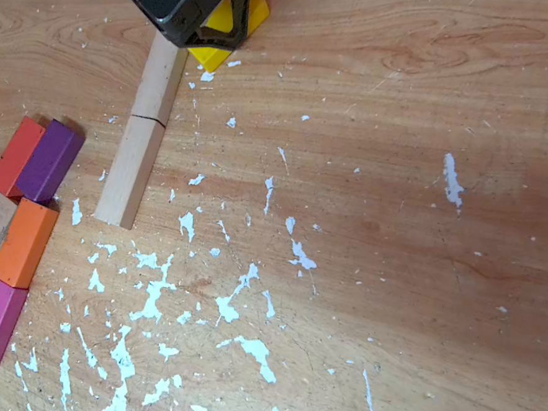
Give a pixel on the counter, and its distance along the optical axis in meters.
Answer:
(530,172), 0.241 meters

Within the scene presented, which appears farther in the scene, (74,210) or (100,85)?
(100,85)

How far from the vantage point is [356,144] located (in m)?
0.27

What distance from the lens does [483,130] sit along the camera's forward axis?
252 millimetres

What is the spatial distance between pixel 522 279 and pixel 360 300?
0.255 feet

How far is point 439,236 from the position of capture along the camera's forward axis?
24.3cm

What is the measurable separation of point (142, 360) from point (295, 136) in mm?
169

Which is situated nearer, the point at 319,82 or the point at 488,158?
the point at 488,158

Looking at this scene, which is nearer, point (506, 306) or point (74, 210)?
point (506, 306)

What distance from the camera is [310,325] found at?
24.6cm

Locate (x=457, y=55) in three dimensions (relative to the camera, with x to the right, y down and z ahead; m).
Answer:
(0.105, -0.082, 0.266)

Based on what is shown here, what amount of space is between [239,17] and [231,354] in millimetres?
199

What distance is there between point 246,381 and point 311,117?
159 millimetres

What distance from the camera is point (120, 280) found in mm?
281

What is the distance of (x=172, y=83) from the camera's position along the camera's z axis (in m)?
0.30

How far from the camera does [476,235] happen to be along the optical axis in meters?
0.24

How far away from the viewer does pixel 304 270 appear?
10.02 inches

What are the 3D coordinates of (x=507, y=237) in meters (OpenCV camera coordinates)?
(0.117, 0.015, 0.236)
